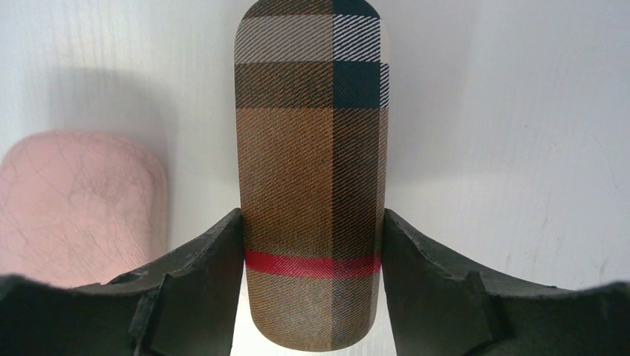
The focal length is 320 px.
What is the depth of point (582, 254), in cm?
18.3
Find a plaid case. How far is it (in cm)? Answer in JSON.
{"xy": [311, 67], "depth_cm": 11.1}
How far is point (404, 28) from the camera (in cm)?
15.1
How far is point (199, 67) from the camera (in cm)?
15.1
